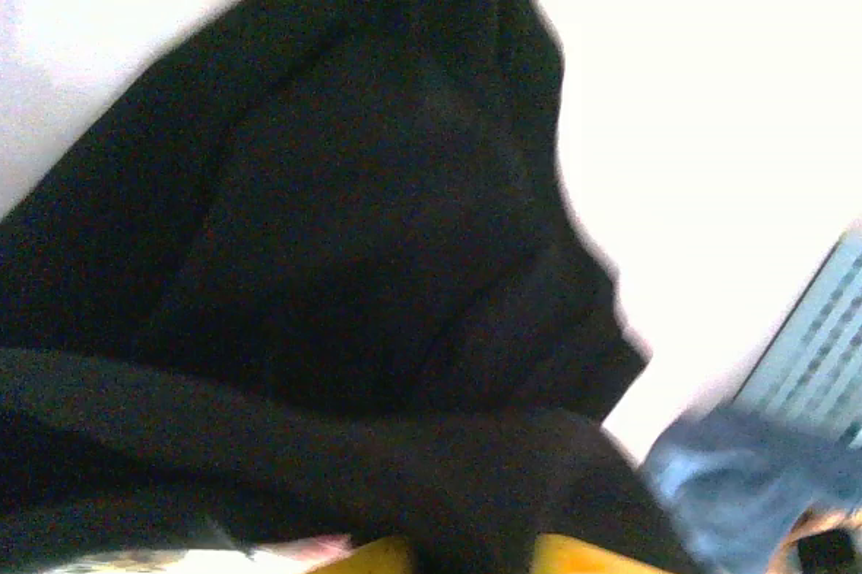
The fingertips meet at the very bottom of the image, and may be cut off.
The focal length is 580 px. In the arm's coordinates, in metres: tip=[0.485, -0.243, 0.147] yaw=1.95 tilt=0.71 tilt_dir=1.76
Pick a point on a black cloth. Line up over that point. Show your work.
Black cloth: pixel (313, 218)
Where the gripper would land: (224, 313)
Error right in the image ≈ 0.032 m
Error up in the image ≈ 0.021 m
Image right, in the arm's axes = (cos(yaw), sin(yaw)) = (cos(1.95), sin(1.95)) = (-0.370, 0.929)
Image up, in the arm's axes = (-sin(yaw), cos(yaw)) = (-0.929, -0.370)
Move = error right × image right + error up × image up = 0.032 × (-0.370, 0.929) + 0.021 × (-0.929, -0.370) = (-0.031, 0.022) m
Target = tip + move = (0.485, -0.243) + (-0.031, 0.022) = (0.454, -0.221) m
Distance to move = √((-0.031)² + 0.022²) = 0.038 m
Lined up before moving (within 0.02 m)? 0.038 ≥ 0.02, so no
